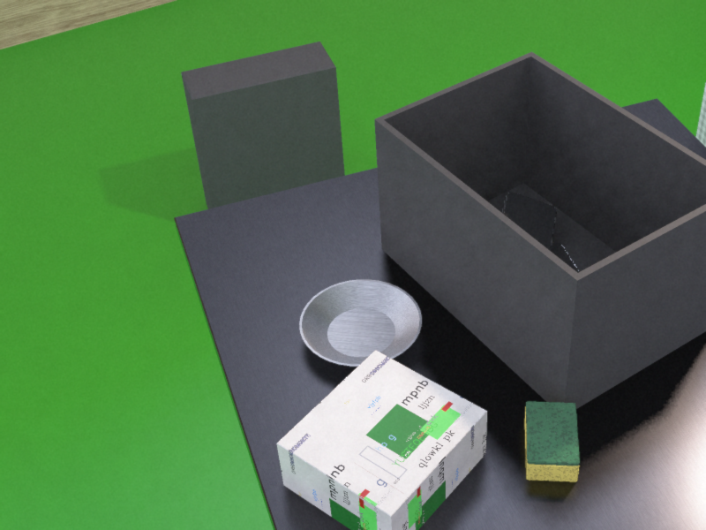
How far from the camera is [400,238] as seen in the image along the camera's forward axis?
1469 mm

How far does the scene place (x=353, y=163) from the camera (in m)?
3.28

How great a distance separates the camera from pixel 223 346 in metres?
1.41

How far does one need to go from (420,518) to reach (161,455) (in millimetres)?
1421

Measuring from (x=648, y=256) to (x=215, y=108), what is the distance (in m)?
1.79

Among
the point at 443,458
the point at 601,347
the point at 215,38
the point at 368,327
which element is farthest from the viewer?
the point at 215,38

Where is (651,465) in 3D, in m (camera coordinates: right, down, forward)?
(0.338, 0.227, 1.229)

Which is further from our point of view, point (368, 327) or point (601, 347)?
point (368, 327)

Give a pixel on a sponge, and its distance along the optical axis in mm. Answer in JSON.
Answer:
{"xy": [552, 442], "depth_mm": 1218}

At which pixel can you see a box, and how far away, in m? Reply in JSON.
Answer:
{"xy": [383, 448], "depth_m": 1.175}

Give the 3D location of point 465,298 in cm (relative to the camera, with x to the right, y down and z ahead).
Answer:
(14.3, 4.2, 137.7)

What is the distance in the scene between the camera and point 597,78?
354.4 cm

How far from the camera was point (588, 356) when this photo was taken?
1.24 meters

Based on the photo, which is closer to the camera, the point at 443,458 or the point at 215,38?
the point at 443,458

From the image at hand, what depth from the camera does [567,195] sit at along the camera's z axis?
1.54 meters

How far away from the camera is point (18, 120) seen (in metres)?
3.57

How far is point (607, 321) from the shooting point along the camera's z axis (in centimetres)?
122.5

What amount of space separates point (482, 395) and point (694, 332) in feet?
0.93

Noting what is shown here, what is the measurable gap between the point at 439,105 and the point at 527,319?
1.081 feet
